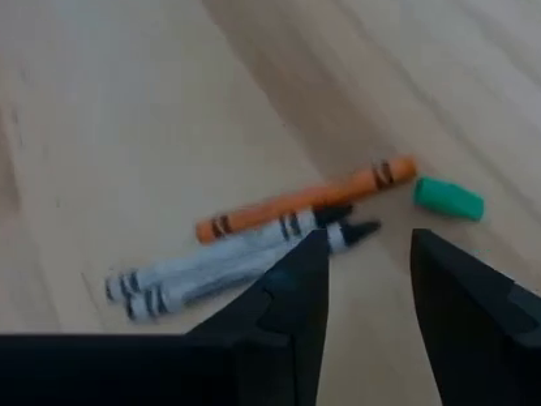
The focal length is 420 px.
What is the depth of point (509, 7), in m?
0.176
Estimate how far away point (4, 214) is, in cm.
17.4
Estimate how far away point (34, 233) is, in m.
0.168
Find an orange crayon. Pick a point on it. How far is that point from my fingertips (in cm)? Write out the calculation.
Where the fingertips would meet: at (373, 245), depth ≈ 10.9 cm
Orange crayon: at (308, 199), depth ≈ 15.5 cm
Forward = object depth - fingertip depth = 15.5 - 10.9 = 4.6 cm
Right of the fingertips ≈ -1.9 cm
Down from the fingertips ≈ -0.9 cm
Straight-line distance = √(forward² + right² + down²) = √(4.6² + (-1.9)² + (-0.9)²) = 5.1 cm
